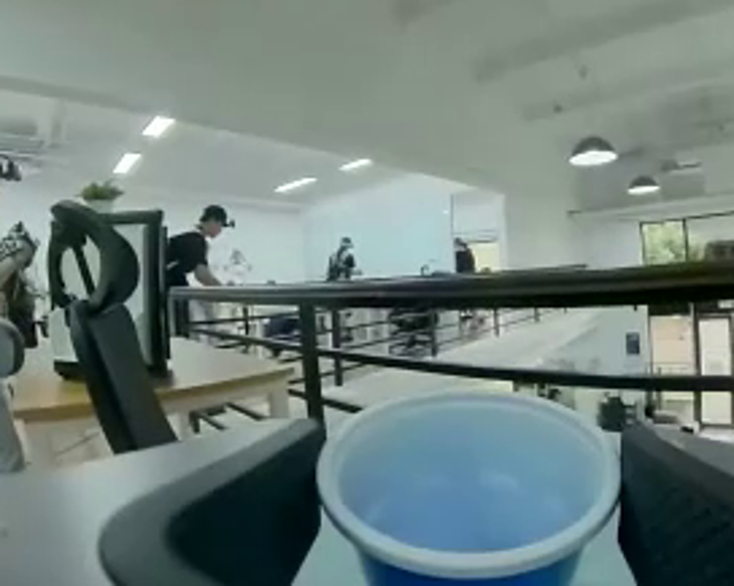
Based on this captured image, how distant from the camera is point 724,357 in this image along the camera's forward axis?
19.045ft

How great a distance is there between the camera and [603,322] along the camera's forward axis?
706.9 centimetres

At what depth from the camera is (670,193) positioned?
208.12 inches

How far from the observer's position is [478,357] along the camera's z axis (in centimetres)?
466.8

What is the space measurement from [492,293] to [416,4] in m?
3.910

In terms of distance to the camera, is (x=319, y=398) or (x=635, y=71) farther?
(x=635, y=71)

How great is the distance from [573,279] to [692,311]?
313.47 inches

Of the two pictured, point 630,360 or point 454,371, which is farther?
point 630,360

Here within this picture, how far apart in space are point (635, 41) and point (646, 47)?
203mm

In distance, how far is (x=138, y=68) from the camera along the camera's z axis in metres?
2.629

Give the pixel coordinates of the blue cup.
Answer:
(465, 544)

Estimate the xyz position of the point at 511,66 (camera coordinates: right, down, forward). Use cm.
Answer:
(169.5, -281.0, 433.9)

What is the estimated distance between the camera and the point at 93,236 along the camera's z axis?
0.562m

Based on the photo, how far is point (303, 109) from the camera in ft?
11.994

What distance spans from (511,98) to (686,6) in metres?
2.753

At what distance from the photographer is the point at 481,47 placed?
422.7cm

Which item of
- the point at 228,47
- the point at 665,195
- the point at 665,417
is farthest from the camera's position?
the point at 665,417

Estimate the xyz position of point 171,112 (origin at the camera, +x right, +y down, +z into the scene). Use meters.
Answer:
(-1.517, -1.286, 2.875)
